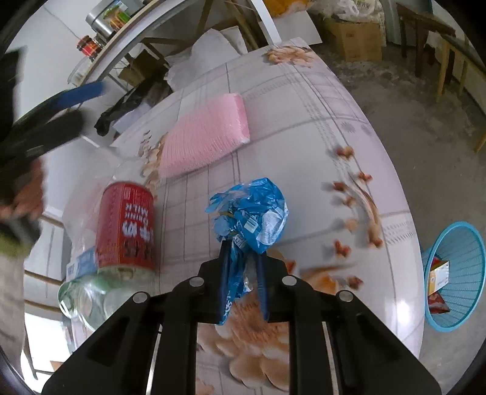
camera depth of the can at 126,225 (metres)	0.14
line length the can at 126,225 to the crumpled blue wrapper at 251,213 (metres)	0.12
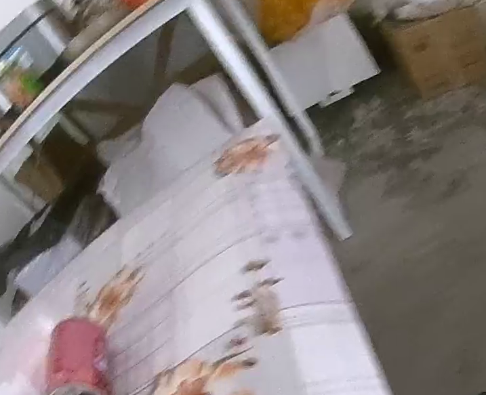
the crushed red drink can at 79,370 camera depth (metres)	0.32
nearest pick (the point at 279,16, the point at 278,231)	point at 278,231
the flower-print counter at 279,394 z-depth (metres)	0.24
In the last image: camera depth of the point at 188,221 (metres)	0.49
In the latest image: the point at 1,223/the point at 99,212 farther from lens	point at 1,223
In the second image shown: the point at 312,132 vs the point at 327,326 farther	point at 312,132
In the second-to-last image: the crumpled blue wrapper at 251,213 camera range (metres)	0.11
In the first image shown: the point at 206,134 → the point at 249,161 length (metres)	0.05
